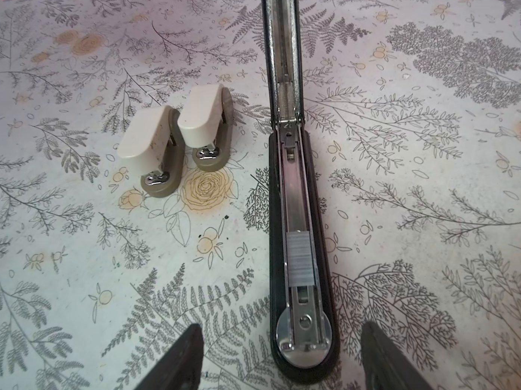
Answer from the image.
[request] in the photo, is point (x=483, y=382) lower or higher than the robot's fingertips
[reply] lower
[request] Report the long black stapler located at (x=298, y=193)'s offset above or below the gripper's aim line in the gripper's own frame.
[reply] up by 2.1 centimeters
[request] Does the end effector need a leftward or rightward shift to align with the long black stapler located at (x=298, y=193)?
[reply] right
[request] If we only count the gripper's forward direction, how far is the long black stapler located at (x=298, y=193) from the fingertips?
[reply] around 7.1 centimeters
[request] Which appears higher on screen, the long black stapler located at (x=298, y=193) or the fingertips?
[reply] the long black stapler located at (x=298, y=193)
